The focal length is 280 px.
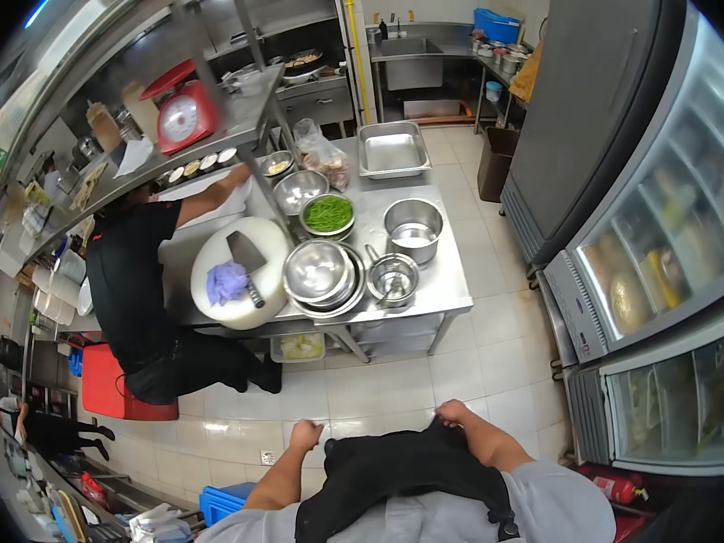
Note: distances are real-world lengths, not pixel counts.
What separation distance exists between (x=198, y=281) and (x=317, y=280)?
0.391m

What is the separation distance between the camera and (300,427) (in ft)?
2.123

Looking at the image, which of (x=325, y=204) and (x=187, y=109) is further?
(x=325, y=204)

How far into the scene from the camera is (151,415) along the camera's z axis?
123.9 cm

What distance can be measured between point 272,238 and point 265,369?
955 millimetres

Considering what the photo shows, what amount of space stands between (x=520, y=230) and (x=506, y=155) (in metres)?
0.443

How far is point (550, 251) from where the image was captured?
1.202m

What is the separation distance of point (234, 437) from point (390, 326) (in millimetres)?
1242

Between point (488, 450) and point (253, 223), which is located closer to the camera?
point (488, 450)

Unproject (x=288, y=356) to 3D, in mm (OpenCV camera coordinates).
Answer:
(-391, 446, 1393)

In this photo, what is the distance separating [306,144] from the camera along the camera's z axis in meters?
0.903

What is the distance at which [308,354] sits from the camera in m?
1.352

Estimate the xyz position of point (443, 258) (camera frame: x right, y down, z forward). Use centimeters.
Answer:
(25.0, -4.0, 82.9)

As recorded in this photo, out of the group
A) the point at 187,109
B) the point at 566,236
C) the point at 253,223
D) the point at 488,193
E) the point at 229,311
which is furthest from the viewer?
the point at 488,193

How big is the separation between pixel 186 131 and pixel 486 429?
903 millimetres

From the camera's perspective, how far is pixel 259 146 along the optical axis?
1278mm

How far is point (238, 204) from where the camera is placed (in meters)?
1.001

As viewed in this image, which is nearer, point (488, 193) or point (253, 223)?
point (253, 223)

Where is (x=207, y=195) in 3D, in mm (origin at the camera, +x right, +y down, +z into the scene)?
(-509, -255, 794)

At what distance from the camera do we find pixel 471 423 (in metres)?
0.562

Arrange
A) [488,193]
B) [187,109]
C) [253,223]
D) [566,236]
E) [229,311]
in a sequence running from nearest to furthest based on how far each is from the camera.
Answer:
[187,109], [229,311], [253,223], [566,236], [488,193]

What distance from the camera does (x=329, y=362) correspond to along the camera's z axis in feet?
4.927

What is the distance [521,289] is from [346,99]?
1784 mm
